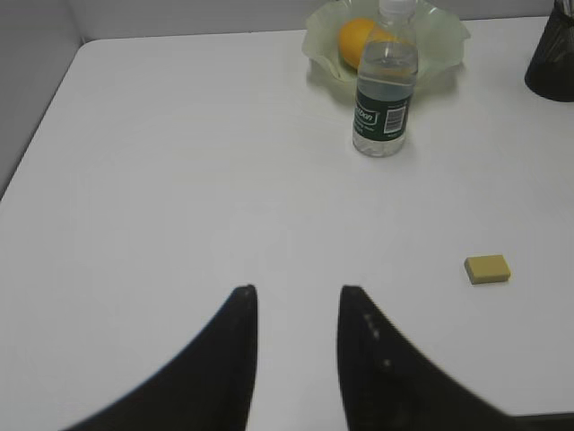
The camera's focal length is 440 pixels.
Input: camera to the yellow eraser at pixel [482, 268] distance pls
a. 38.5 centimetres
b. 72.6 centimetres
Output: a
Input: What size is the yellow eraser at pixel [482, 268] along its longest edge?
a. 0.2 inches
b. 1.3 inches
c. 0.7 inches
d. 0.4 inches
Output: b
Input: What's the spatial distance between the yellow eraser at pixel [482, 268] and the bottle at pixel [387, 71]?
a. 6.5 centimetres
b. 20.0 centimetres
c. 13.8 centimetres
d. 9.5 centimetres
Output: b
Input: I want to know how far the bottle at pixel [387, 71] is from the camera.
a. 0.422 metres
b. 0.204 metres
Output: a
